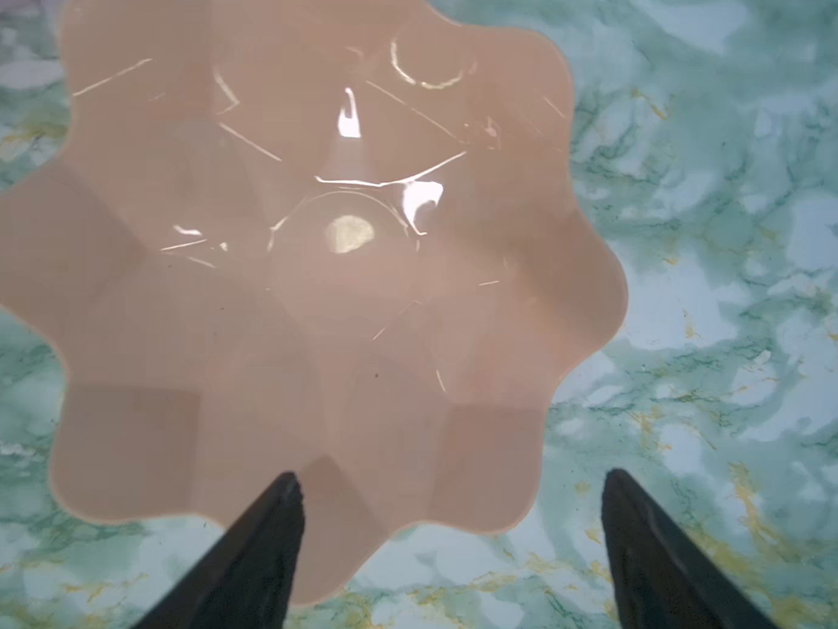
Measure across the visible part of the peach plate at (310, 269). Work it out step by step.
Physical size ~ 22.9 cm
Opposite edges: (47, 338), (569, 181)
Apparent size = sqrt((569 - 47)**2 + (338 - 181)**2) = 545 px
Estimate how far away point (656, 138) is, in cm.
23.4
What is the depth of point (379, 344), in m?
0.22
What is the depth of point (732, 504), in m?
0.25
